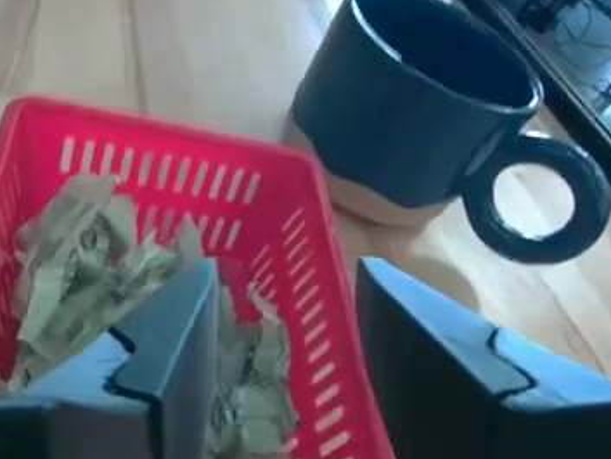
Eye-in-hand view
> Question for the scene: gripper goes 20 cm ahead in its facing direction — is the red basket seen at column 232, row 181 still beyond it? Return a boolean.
false
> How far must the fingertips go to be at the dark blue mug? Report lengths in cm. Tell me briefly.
Close to 15.5 cm.
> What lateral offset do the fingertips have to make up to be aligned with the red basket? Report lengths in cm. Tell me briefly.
Should be 1.6 cm to the left.
